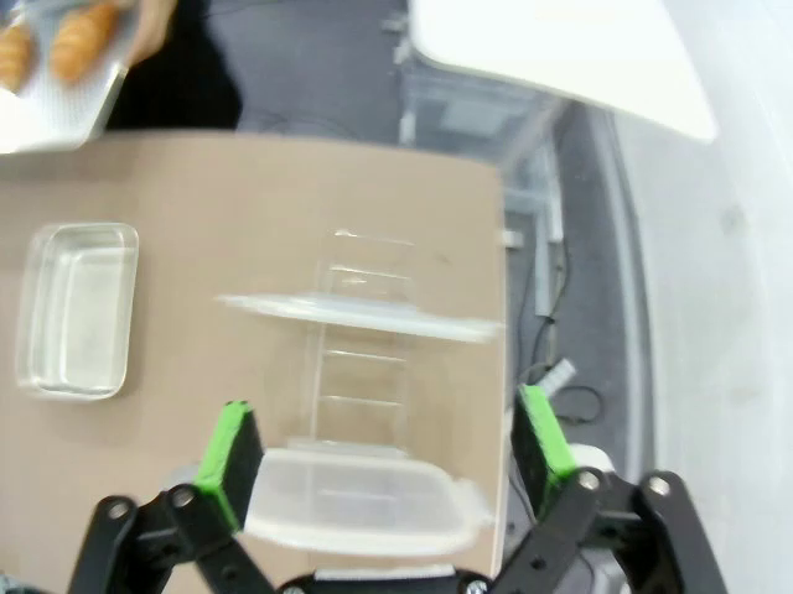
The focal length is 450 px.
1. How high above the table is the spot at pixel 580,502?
about 15.1 in
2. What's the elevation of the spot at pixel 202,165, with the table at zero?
about 0.0 in
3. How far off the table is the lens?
about 18.5 in
